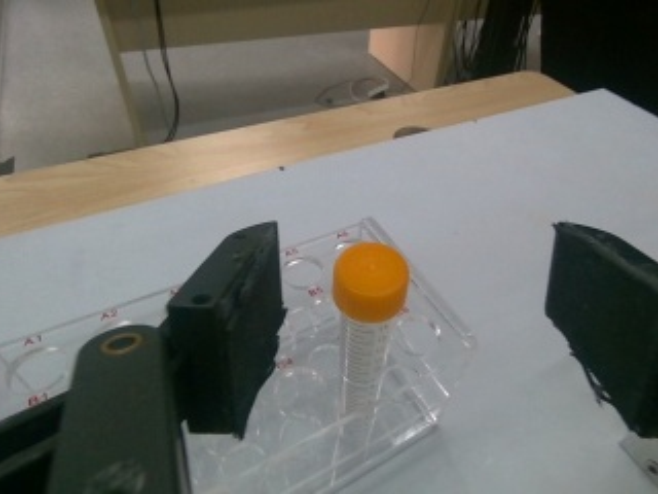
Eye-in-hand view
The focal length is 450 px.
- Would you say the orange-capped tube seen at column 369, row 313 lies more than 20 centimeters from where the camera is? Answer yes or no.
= no
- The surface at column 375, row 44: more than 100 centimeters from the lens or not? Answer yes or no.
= yes
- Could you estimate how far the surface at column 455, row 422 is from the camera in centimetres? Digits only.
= 21
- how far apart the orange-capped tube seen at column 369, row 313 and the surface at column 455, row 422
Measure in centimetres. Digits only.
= 13
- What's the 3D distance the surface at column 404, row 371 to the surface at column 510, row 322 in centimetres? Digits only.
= 13
